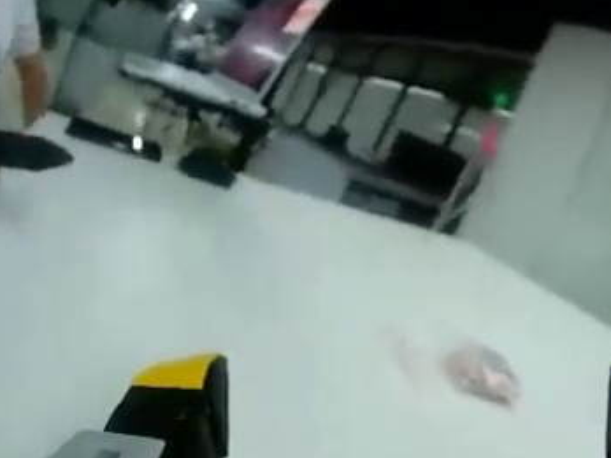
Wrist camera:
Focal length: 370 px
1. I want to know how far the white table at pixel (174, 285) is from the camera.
0.9 ft.
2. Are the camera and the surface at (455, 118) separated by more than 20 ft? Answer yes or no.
No.
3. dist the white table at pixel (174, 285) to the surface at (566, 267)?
9.2 ft.
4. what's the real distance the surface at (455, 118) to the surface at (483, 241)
4.9 ft.
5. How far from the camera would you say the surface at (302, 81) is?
17.6 ft.
